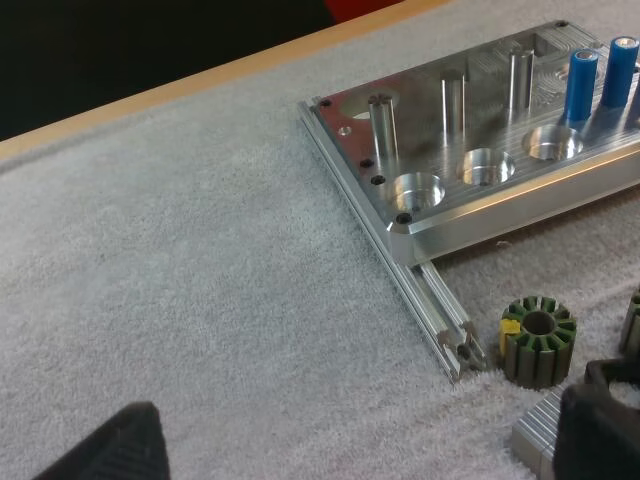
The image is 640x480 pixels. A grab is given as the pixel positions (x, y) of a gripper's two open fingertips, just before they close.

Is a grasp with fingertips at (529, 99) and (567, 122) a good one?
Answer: No

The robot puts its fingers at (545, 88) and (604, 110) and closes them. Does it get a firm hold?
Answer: Yes

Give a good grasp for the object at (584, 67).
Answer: [[558, 87], [601, 103]]

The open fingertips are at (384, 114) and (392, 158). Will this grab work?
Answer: Yes

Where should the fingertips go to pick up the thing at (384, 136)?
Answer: [[358, 140], [410, 133]]

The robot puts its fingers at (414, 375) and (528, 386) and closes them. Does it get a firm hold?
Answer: No

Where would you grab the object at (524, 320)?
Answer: [[480, 344], [591, 362]]

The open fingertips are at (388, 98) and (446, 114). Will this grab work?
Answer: No

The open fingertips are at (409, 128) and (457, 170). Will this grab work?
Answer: No

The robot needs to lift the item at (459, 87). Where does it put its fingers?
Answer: [[426, 115], [480, 111]]

